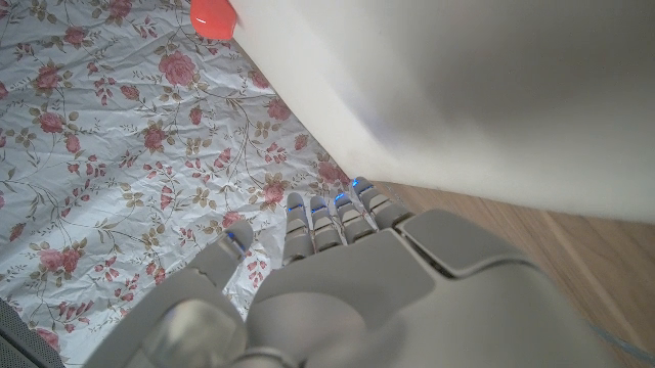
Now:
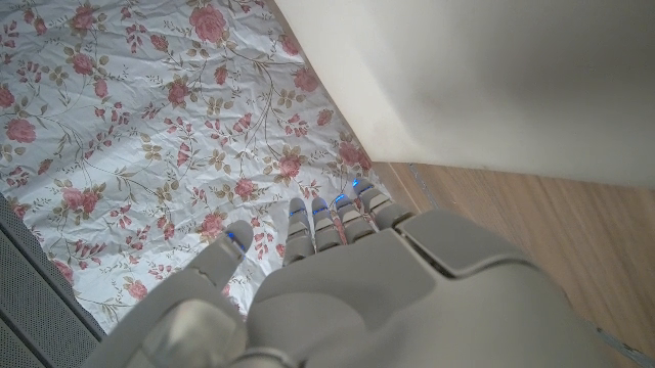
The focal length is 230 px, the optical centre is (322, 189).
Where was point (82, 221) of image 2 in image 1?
[64, 282]
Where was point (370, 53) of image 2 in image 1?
[335, 99]
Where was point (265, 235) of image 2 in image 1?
[258, 263]
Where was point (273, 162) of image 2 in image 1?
[257, 191]
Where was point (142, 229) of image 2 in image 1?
[131, 279]
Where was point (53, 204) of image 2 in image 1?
[30, 270]
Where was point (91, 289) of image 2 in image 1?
[80, 352]
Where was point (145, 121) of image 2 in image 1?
[123, 170]
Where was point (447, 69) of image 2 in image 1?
[396, 118]
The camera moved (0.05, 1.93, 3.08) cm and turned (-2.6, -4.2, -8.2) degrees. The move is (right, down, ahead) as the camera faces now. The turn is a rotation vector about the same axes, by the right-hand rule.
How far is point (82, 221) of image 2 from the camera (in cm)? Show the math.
Match in image 1: (64, 282)
Lens distortion: small, but non-square pixels can throw off triangulation
Depth ≈ 58.6 cm
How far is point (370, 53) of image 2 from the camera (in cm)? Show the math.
Match in image 1: (335, 99)
Lens distortion: small, but non-square pixels can throw off triangulation
Depth ≈ 21.6 cm
